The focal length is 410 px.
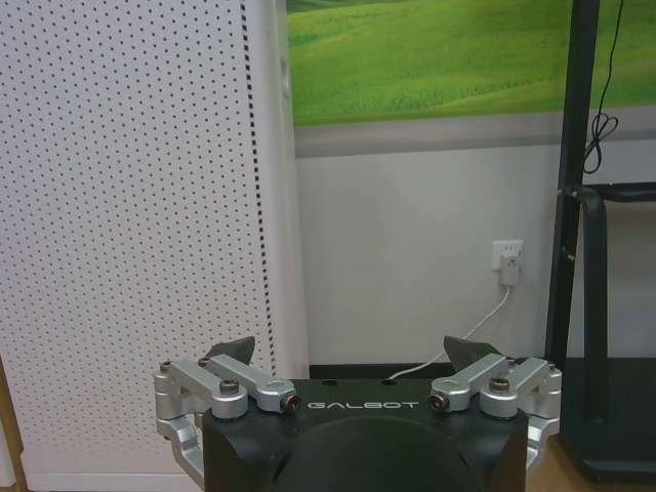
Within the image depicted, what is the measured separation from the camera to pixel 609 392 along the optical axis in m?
1.00

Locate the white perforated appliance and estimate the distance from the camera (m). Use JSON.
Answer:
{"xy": [134, 236], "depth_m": 0.683}

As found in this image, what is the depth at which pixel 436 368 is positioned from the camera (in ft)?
4.06

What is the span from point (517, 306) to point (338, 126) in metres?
0.73

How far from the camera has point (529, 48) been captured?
1.02 meters

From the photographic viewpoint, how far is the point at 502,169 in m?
1.09

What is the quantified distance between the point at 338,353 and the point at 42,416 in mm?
754

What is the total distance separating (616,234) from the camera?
111.2 cm

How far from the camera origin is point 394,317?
1.21 m

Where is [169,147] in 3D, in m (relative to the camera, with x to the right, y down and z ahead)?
(-0.254, -0.167, 0.643)

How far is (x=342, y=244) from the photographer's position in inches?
46.12

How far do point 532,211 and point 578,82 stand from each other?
34.0cm

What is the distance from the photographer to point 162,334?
72.3 cm

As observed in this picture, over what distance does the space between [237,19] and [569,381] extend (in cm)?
112.1

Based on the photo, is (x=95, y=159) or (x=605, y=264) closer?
(x=95, y=159)

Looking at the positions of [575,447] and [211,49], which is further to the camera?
[575,447]

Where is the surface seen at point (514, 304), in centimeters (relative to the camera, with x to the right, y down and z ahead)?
(54.2, 15.7, 118.0)
